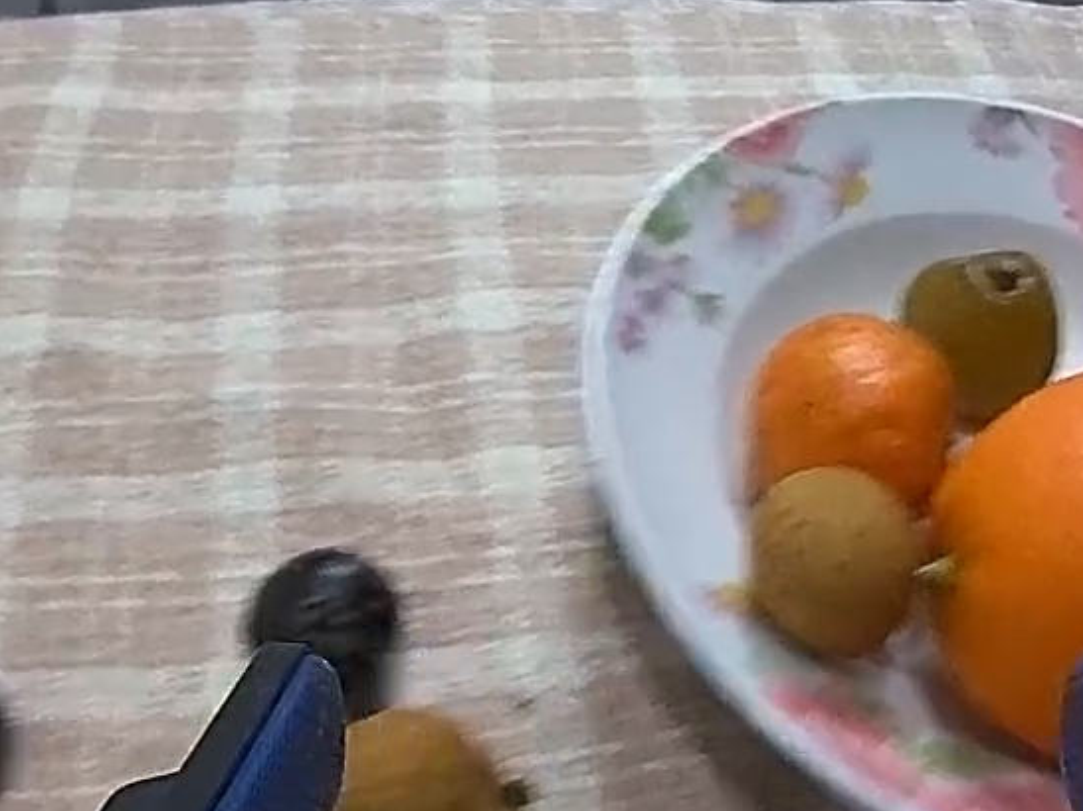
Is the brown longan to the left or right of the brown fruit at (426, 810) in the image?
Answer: right
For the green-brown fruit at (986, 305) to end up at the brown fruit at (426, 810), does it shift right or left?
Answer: left
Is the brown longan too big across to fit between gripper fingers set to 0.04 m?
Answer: no
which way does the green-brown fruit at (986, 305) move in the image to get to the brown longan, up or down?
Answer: down
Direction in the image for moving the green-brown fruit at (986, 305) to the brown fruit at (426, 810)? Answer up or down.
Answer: down
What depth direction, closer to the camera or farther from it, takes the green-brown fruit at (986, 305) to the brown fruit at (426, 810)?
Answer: closer
